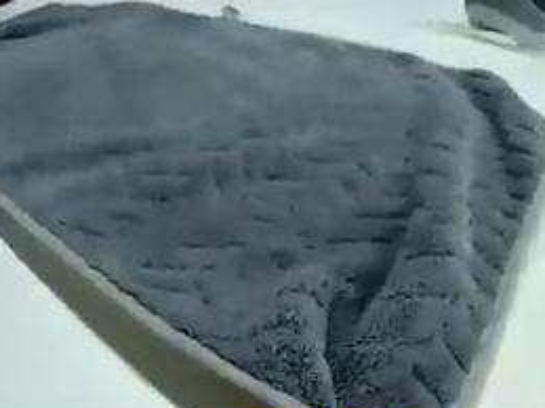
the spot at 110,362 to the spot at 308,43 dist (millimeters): 301
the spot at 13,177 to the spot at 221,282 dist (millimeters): 139
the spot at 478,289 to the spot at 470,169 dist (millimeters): 80
